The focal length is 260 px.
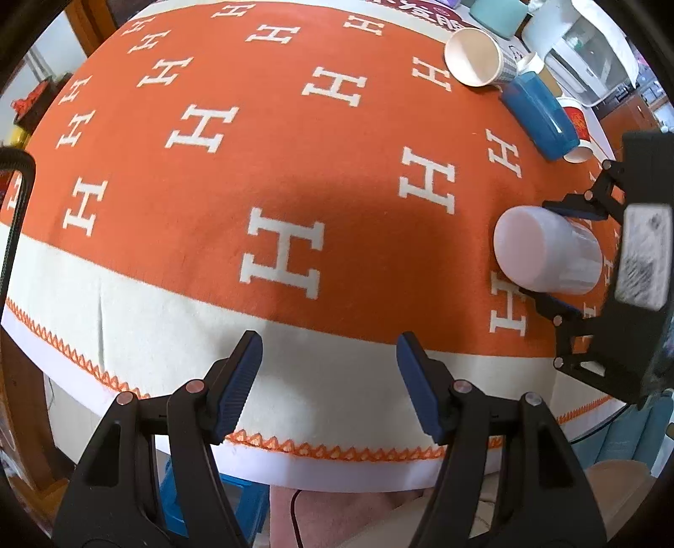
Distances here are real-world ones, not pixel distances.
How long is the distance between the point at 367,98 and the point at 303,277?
0.158 metres

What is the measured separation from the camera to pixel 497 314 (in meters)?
0.166

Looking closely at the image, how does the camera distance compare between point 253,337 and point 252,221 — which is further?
point 252,221

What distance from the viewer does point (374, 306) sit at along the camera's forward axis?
15.3 cm

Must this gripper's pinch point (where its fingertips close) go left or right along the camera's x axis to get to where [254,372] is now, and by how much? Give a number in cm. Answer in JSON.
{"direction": "left", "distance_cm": 3.3}

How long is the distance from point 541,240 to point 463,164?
0.304 feet

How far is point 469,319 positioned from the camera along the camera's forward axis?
0.529ft

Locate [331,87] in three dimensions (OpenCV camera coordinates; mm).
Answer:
(0, -149, 180)

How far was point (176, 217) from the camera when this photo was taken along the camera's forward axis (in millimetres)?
144

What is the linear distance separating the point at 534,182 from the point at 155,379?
37.1 cm

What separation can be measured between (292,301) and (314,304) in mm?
12

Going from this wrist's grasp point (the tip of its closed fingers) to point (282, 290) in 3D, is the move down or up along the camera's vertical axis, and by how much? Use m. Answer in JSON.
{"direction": "up", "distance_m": 0.021}

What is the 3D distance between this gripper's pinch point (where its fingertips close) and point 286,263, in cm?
4.8

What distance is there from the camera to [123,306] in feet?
0.419

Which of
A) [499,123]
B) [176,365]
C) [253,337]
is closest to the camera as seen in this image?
[253,337]

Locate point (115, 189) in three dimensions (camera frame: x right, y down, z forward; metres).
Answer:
(-0.162, -0.057, 0.139)

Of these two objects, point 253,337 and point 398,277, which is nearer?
point 253,337

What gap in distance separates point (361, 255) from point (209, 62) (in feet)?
0.765

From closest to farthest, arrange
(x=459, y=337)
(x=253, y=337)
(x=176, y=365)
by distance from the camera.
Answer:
(x=253, y=337)
(x=176, y=365)
(x=459, y=337)

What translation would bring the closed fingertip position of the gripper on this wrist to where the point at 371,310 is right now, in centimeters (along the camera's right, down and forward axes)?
(2.4, -0.9, 2.2)

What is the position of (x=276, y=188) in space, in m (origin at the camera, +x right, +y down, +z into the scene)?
(-0.034, -0.049, 0.157)

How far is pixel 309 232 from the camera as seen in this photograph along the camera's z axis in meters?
0.155

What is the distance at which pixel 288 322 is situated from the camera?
0.472ft

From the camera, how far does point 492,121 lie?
208mm

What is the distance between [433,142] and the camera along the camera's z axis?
184 mm

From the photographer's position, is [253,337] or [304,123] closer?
[253,337]

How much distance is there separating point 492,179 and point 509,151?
0.060 metres
